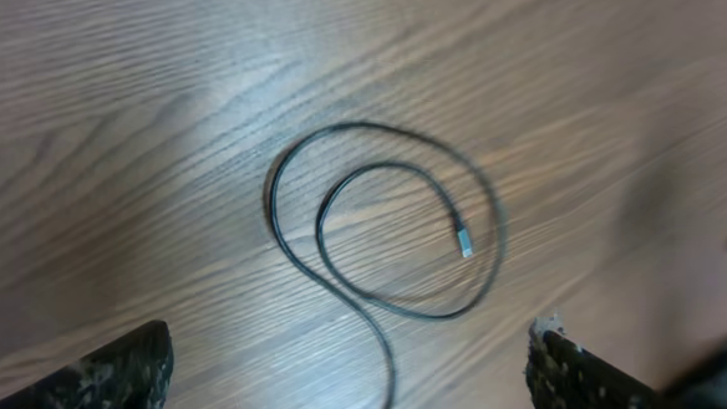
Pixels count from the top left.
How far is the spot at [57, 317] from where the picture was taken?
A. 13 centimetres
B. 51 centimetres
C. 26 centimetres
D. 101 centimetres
C
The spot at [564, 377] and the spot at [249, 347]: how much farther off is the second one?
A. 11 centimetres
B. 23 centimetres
B
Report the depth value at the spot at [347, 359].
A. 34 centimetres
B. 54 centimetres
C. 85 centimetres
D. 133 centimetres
A
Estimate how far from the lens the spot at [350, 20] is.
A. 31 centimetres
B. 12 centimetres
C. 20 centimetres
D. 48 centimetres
A
